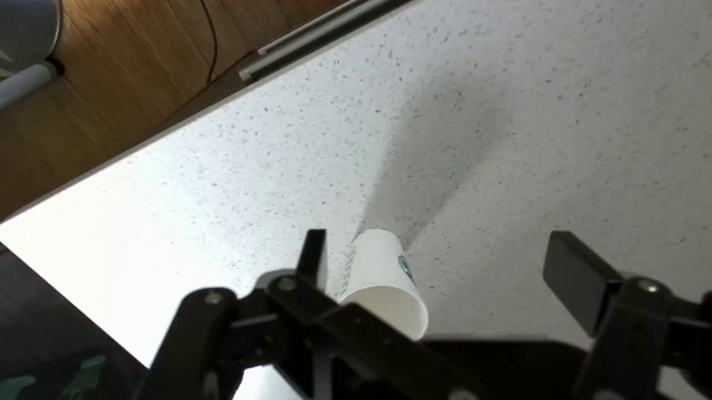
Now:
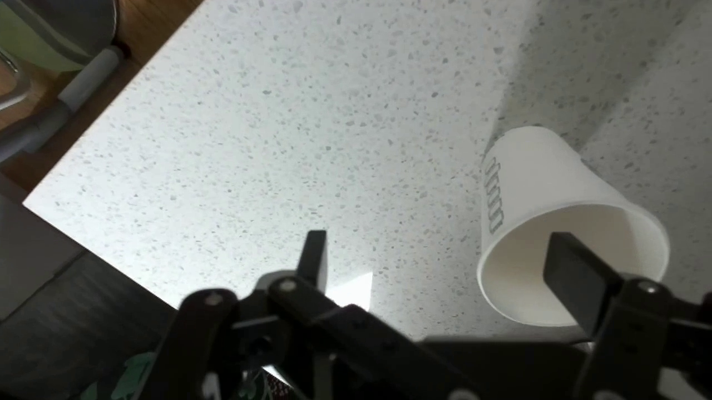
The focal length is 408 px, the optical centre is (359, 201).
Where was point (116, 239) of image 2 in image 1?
[66, 267]
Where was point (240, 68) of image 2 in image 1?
[198, 168]
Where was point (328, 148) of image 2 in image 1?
[251, 224]
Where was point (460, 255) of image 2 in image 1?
hidden
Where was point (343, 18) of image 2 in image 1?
[272, 152]
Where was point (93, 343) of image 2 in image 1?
out of view
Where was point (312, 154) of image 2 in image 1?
[239, 226]
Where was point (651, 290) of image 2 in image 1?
on the gripper
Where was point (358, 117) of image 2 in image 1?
[274, 208]
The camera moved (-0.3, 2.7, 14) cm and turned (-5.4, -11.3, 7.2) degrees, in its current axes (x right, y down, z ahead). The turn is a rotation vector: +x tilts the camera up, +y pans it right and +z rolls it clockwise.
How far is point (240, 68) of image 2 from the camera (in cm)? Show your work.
Match in image 1: (198, 168)
Lens distortion: small
Corrected for the turn = (198, 168) rotated by (5.4, 11.3, -7.2) degrees = (279, 147)
Disparity in y = 147 - 68 = 79 px
Pixels from centre = 147 - 201 = -54 px
Depth = (focal length · move down - pixels from centre · move ahead) / disparity = (408 · 2.7 - (-54) · 14) / 79 = (1101.6 - (-756)) / 79 = 1857.6 / 79 = 23.5 cm
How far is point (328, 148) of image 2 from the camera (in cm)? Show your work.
Match in image 1: (251, 224)
Lens distortion: small
Corrected for the turn = (251, 224) rotated by (5.4, 11.3, -7.2) degrees = (335, 193)
Disparity in y = 193 - 148 = 45 px
Pixels from centre = 193 - 201 = -8 px
Depth = (focal length · move down - pixels from centre · move ahead) / disparity = (408 · 2.7 - (-8) · 14) / 45 = (1101.6 - (-112)) / 45 = 1213.6 / 45 = 27.0 cm
